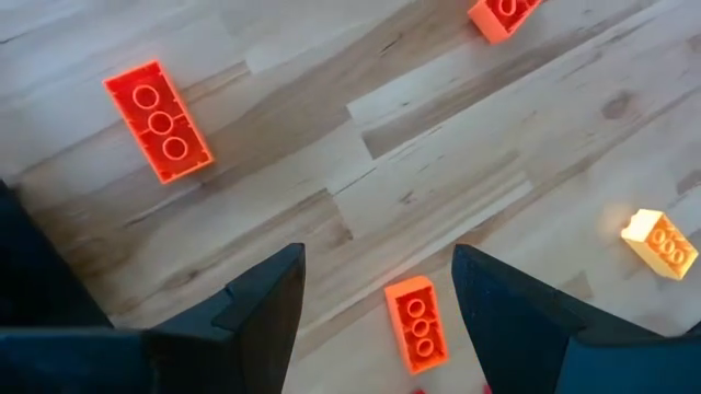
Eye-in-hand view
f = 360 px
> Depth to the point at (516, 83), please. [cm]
28.5 cm
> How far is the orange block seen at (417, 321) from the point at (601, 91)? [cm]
25.5 cm
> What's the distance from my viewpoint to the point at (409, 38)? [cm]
25.8 cm
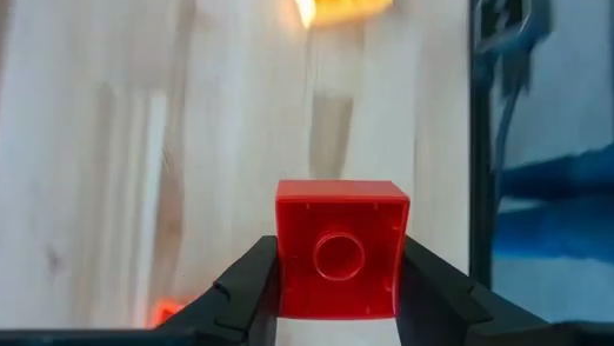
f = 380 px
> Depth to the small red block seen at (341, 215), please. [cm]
9.4 cm
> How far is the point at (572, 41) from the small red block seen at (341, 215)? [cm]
169.8 cm
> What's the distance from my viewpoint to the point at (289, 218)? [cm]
9.3 cm
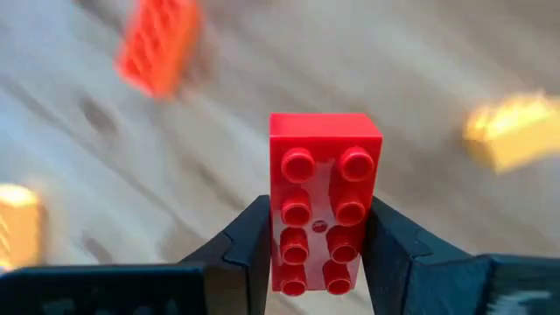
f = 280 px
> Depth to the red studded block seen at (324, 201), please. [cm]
8.3 cm
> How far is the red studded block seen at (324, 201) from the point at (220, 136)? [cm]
13.4 cm
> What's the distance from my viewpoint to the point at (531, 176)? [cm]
15.7 cm
